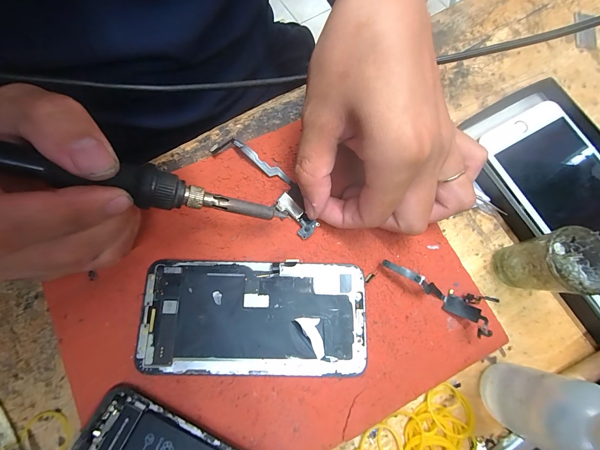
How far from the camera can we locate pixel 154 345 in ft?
0.546

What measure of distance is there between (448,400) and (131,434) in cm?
18.6

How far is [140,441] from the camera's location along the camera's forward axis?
0.148 metres

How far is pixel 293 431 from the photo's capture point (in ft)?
0.523

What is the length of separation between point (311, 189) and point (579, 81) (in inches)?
10.22

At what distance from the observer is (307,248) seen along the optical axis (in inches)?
7.37

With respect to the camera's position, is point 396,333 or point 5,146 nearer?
point 5,146

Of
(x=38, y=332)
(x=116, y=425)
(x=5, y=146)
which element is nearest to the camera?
(x=5, y=146)

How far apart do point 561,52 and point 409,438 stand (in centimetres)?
33.3

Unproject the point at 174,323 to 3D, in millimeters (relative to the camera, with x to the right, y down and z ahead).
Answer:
(-78, 61, 170)

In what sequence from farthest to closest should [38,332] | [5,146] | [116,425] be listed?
[38,332]
[116,425]
[5,146]

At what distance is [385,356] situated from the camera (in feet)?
0.561

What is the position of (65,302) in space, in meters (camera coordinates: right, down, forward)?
(-0.149, 0.049, 0.173)

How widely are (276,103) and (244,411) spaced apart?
217 mm

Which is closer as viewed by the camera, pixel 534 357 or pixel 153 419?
pixel 153 419

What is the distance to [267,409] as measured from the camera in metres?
0.162

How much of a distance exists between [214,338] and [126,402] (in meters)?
0.058

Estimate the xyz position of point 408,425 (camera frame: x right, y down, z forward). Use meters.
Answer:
(0.066, 0.122, 0.166)

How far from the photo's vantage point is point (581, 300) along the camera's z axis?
0.177m

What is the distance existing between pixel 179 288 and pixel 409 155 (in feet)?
0.512

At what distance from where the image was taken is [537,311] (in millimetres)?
183

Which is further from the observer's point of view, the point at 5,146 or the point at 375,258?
the point at 375,258

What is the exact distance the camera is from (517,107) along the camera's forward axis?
0.228 m
